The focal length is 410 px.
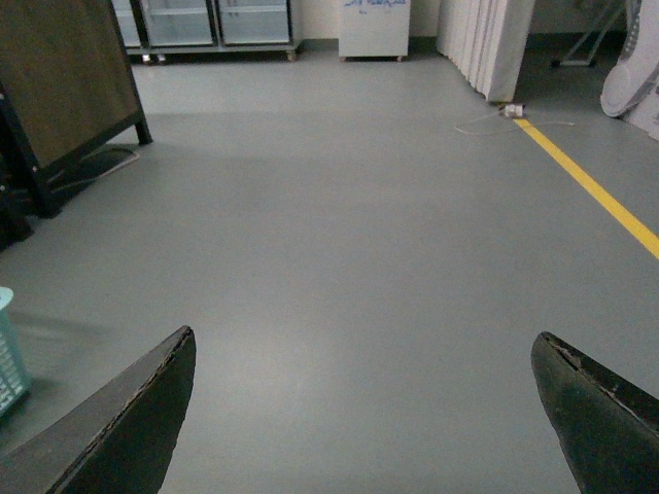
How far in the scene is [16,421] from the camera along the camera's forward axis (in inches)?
25.95

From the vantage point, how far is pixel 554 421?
9.1cm

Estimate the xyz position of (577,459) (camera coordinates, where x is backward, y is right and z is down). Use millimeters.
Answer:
(-84, 51, 43)

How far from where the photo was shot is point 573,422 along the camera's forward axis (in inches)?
3.33

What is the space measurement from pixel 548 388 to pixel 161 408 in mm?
84

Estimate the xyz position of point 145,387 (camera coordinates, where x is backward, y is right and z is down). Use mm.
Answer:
(-76, -34, 25)

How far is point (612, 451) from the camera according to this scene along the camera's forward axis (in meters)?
0.07

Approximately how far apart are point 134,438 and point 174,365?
0.052 feet

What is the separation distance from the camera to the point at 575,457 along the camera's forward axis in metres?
0.08

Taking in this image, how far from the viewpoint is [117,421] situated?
68 millimetres

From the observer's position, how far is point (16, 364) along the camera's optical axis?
0.67 meters

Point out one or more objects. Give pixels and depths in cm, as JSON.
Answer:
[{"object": "basket", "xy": [9, 351], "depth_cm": 64.8}]

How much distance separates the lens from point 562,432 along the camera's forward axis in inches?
3.46

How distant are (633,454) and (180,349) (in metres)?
0.09
